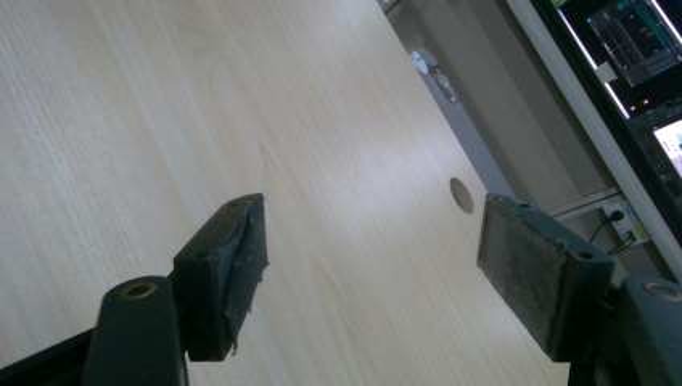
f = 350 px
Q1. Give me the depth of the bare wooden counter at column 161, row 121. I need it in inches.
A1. 8.4 inches

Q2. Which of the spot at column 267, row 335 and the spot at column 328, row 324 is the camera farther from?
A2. The spot at column 328, row 324

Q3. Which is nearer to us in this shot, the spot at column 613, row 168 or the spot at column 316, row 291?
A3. The spot at column 316, row 291

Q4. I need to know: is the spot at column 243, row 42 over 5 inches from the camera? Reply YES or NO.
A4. YES

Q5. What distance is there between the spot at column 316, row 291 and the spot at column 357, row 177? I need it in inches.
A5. 4.8 inches

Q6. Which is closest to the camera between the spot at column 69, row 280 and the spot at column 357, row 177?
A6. The spot at column 69, row 280

